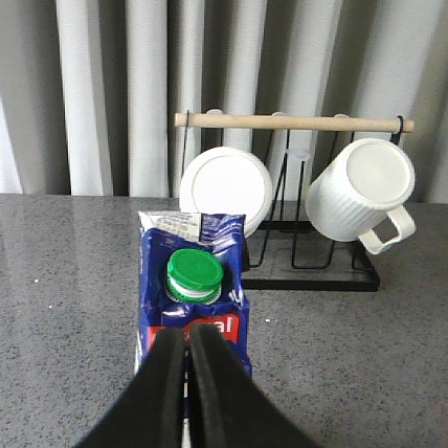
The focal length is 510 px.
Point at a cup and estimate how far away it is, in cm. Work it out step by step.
Pixel: (362, 188)
Edges: (334, 239), (408, 157)
Size in the image = √((408 − 334)² + (239 − 157)²) = 110 px
Physical size ≈ 11.2 cm
Depth = focal length × physical size / size in the image = 510 × 11.2 / 110 = 51.9 cm
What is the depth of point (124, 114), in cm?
69.9
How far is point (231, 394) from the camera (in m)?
0.082
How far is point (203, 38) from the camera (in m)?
0.618
